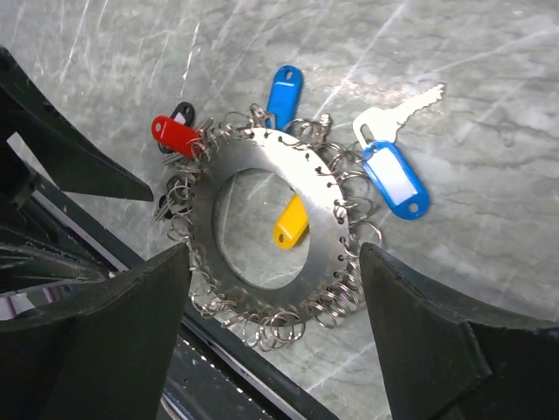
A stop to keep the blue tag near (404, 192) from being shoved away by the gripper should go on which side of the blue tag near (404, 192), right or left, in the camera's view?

Right.

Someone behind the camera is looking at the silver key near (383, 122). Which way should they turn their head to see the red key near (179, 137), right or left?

Left.

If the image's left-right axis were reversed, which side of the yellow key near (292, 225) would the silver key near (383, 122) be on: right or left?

Left.

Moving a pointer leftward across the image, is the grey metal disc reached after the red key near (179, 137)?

No.

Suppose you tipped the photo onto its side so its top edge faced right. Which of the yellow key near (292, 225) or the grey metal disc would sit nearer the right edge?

The grey metal disc.

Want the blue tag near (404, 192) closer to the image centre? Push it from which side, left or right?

Right.

